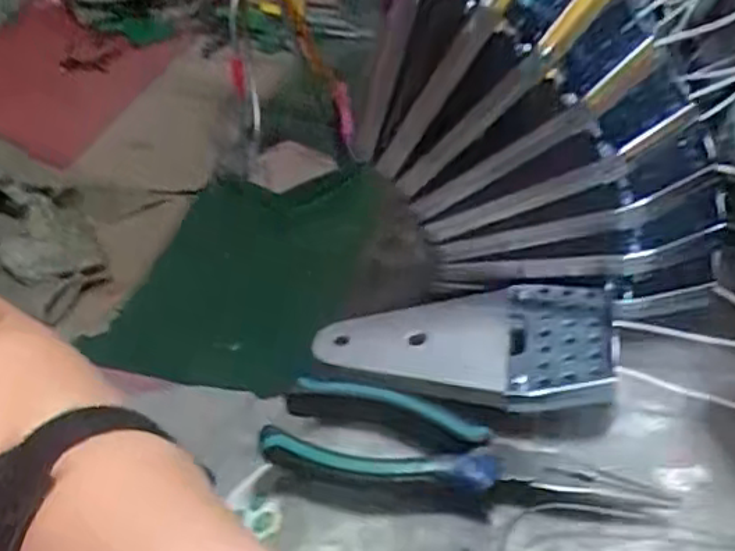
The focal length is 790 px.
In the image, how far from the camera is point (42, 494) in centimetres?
24.3

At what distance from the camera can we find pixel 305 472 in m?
0.319

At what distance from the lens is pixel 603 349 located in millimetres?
348

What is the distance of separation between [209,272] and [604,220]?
1.500 meters

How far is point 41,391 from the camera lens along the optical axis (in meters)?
0.275

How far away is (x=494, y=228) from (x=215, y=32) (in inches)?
90.63

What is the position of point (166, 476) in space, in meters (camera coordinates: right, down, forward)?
(-0.059, 0.059, 0.233)

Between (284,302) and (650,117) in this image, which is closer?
(650,117)

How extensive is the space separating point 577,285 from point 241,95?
5.703 ft

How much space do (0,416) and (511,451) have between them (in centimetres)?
19.1

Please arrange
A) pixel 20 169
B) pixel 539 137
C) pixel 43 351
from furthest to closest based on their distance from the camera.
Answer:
pixel 20 169, pixel 539 137, pixel 43 351

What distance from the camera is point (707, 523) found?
1.011 feet

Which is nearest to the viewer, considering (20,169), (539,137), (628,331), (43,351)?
(43,351)

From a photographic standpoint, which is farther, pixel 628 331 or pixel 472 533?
pixel 628 331

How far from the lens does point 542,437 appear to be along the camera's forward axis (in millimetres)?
338

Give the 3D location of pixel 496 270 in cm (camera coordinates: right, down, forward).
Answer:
(6.3, -0.2, 39.1)

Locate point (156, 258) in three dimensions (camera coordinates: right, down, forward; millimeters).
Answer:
(-482, -40, 1811)

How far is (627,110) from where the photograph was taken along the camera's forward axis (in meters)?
0.320

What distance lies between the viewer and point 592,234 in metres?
0.362

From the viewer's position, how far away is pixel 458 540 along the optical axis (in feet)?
1.003

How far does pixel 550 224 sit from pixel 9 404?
0.236 m

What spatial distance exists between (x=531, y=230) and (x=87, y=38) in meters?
2.507

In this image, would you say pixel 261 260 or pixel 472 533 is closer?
pixel 472 533
